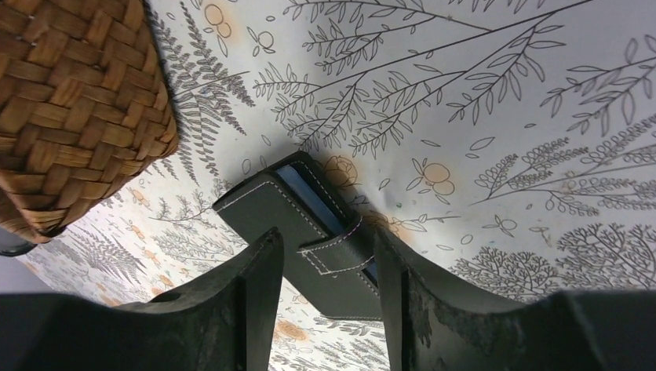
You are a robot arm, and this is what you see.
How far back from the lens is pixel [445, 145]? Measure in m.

approximately 0.128 m

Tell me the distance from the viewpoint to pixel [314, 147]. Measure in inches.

approximately 6.2 in

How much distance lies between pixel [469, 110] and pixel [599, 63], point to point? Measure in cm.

approximately 3.6 cm

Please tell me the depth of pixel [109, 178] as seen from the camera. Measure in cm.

approximately 15.2 cm

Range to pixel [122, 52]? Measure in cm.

approximately 13.9 cm

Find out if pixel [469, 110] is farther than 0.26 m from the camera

no

